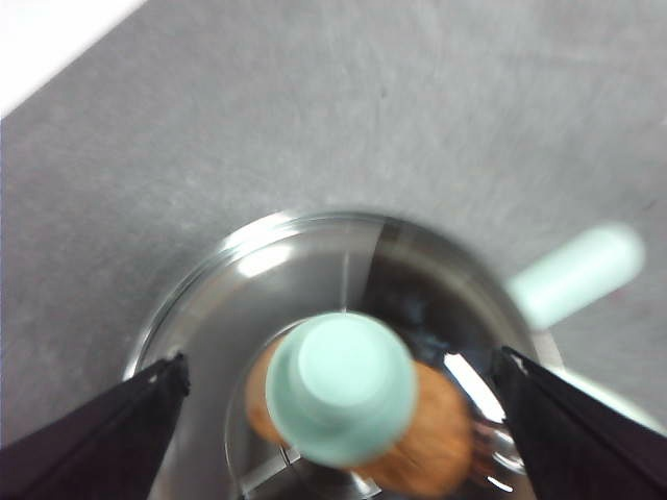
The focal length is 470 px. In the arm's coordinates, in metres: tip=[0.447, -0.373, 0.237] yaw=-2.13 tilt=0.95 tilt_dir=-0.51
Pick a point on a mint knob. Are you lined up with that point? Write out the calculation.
Mint knob: at (342, 386)
Where the gripper would land, going straight down: (348, 380)
Error right in the image: about -0.002 m
Error up in the image: about -0.001 m
Image right, in the arm's axes = (cos(yaw), sin(yaw)) = (cos(-2.13), sin(-2.13)) = (-0.531, -0.848)
Image up, in the arm's axes = (-sin(yaw), cos(yaw)) = (0.848, -0.531)
Move = error right * image right + error up * image up = -0.002 * (-0.531, -0.848) + (-0.001) * (0.848, -0.531) = (0.000, 0.002) m
New position = tip + move = (0.447, -0.373) + (0.000, 0.002) = (0.447, -0.371) m
Distance to move = sqrt(0.000^2 + 0.002^2) = 0.002 m
Lined up (within 0.02 m)? 0.002 < 0.02, so yes
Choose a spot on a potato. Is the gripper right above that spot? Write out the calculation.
Potato: at (417, 439)
Where the gripper would land, going straight down: (348, 380)
Error right in the image: about 0.022 m
Error up in the image: about -0.005 m
Image right, in the arm's axes = (cos(yaw), sin(yaw)) = (cos(-2.13), sin(-2.13)) = (-0.531, -0.848)
Image up, in the arm's axes = (-sin(yaw), cos(yaw)) = (0.848, -0.531)
Move = error right * image right + error up * image up = 0.022 * (-0.531, -0.848) + (-0.005) * (0.848, -0.531) = (-0.016, -0.016) m
New position = tip + move = (0.447, -0.373) + (-0.016, -0.016) = (0.431, -0.389) m
Distance to move = sqrt((-0.016)^2 + (-0.016)^2) = 0.023 m
Lined up (within 0.02 m)? 0.023 >= 0.02, so no
